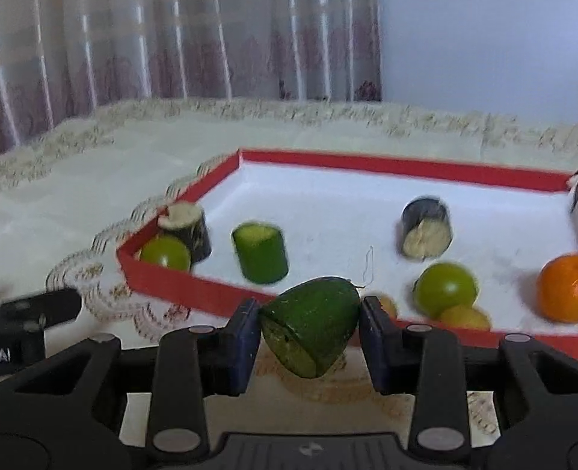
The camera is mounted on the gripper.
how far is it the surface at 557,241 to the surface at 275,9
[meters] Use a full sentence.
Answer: The direct distance between the surface at 557,241 and the surface at 275,9 works out to 1.027 m.
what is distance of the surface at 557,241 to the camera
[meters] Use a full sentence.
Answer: Relative to the camera, the surface at 557,241 sits at a depth of 0.303 m.
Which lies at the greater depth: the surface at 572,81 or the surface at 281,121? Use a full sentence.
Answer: As for the surface at 572,81 and the surface at 281,121, the farther away is the surface at 572,81.
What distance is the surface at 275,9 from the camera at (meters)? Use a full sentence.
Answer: Measured from the camera, the surface at 275,9 is 1.096 m away.
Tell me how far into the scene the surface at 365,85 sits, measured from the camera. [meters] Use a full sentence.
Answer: The surface at 365,85 lies at roughly 1.367 m from the camera.
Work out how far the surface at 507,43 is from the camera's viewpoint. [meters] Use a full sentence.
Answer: The camera depth at the surface at 507,43 is 0.971 m.
